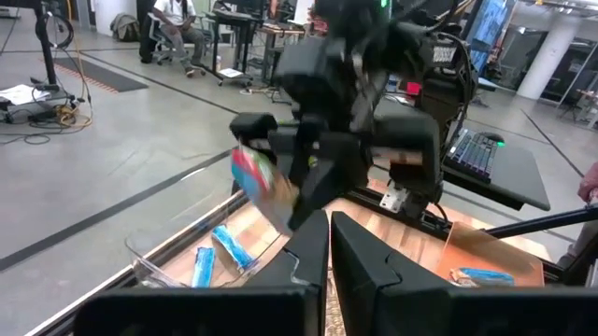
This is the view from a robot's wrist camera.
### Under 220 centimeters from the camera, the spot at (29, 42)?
no

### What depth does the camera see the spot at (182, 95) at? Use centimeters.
~376.3 centimeters

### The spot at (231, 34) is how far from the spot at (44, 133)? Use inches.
~110.1 inches

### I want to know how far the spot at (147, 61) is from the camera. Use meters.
~4.564 meters

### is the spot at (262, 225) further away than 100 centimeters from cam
no

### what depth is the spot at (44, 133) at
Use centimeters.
~244.1 centimeters

